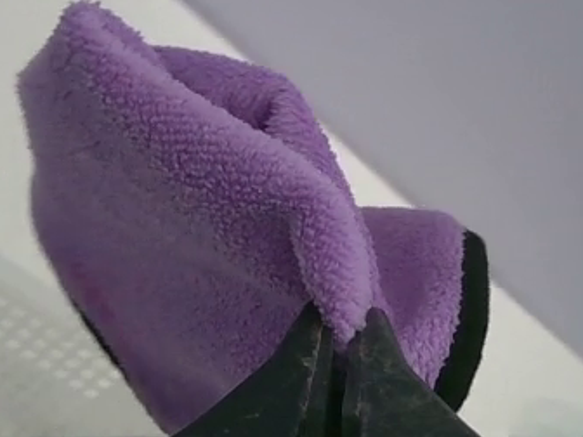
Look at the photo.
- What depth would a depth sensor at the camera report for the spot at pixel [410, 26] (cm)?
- 59.3 cm
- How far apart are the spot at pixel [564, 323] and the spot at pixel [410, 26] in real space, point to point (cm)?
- 44.1 cm
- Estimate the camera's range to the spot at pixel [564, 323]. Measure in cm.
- 81.3 cm
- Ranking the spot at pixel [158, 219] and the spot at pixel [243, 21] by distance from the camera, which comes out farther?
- the spot at pixel [243, 21]
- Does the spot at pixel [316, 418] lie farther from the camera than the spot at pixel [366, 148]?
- no
